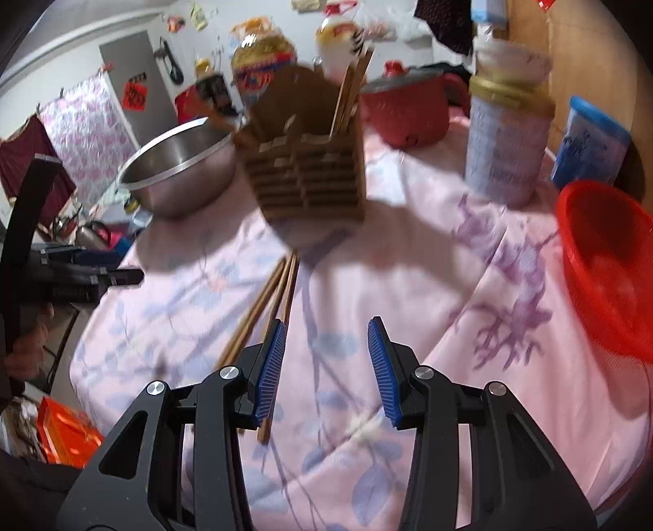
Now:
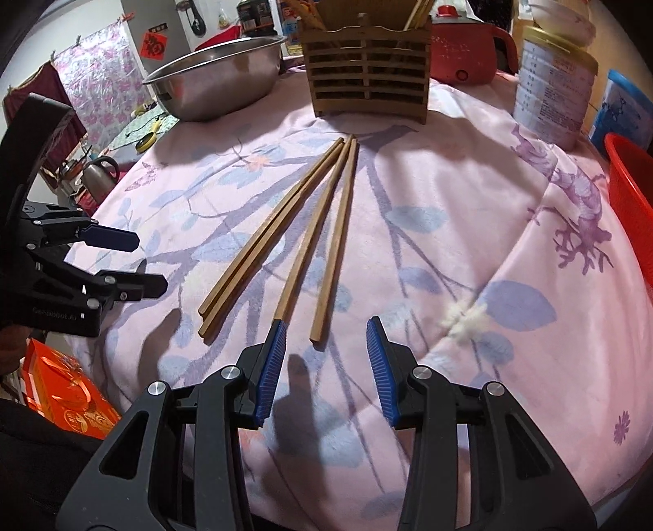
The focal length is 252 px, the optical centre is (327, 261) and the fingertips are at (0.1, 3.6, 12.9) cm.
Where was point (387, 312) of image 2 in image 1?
[306, 425]
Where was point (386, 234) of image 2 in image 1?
[310, 362]
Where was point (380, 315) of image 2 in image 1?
[302, 427]
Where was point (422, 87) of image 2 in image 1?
[354, 191]
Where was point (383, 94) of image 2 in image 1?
[319, 202]
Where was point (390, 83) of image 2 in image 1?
[324, 192]
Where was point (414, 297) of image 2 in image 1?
[325, 414]
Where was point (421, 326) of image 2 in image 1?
[329, 434]
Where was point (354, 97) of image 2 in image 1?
[294, 207]
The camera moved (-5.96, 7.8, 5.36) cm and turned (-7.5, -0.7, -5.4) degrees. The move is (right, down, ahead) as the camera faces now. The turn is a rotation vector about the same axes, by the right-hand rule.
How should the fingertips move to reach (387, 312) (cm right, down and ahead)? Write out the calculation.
In image 1: (306, 425)
Lens distortion: too large to triangulate
Depth by eye ≈ 13.6 cm
Right of the camera ≈ 3.3 cm
Down from the camera ≈ 2.9 cm
From the fingertips = (right, down, depth) − fingertips = (3.3, 2.9, 13.6) − (0.1, 3.6, 12.9) = (3.2, -0.7, 0.7) cm
Would closing now pinch that exact spot? maybe
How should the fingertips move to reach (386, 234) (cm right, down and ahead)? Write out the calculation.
In image 1: (310, 362)
Lens distortion: too large to triangulate
Depth by eye ≈ 16.7 cm
Right of the camera = (x − centre x) × depth ÷ focal length = (386 − 327) × 16.7 ÷ 252 = 3.9 cm
Down from the camera = (y − centre y) × depth ÷ focal length = (234 − 261) × 16.7 ÷ 252 = -1.8 cm
From the fingertips = (right, down, depth) − fingertips = (3.9, -1.8, 16.7) − (0.1, 3.6, 12.9) = (3.8, -5.4, 3.8) cm
Would closing now pinch that exact spot? no
